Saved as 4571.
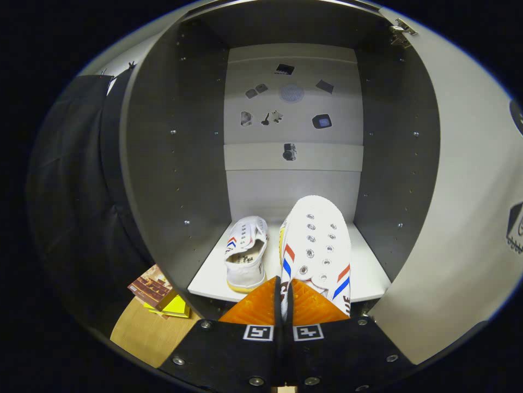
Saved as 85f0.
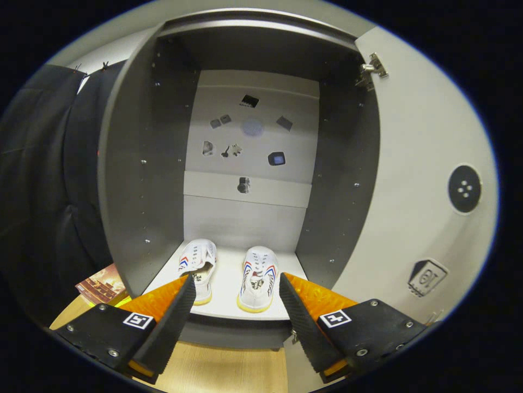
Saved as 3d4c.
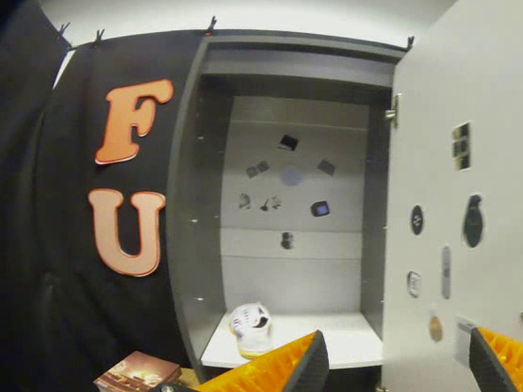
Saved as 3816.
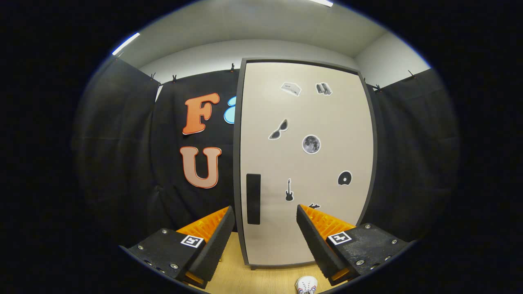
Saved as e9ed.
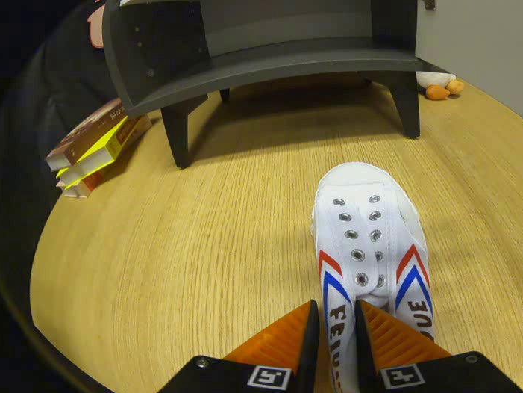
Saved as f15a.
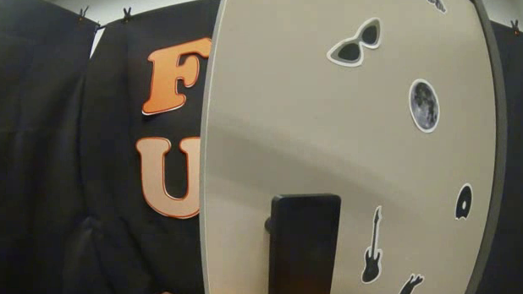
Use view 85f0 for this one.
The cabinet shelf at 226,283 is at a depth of 32.8 cm.
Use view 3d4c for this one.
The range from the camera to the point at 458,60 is 25.7 cm.
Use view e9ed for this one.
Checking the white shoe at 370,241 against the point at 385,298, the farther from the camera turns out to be the white shoe at 370,241.
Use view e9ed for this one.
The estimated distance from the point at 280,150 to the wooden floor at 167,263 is 19.8 cm.
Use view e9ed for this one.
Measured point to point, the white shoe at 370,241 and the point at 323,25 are 48.3 cm apart.
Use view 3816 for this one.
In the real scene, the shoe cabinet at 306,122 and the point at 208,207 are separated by 78.2 cm, point to point.
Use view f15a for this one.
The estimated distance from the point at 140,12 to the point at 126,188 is 84.0 cm.
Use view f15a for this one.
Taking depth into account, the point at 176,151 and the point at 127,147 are 20.0 cm apart.
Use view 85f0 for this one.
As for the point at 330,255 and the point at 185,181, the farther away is the point at 185,181.
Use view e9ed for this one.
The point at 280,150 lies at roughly 30.0 cm from the camera.
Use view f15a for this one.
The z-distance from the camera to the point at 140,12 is 97.8 cm.
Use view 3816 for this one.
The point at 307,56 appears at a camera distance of 89.9 cm.
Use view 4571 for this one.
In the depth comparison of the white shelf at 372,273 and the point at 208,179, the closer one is the white shelf at 372,273.
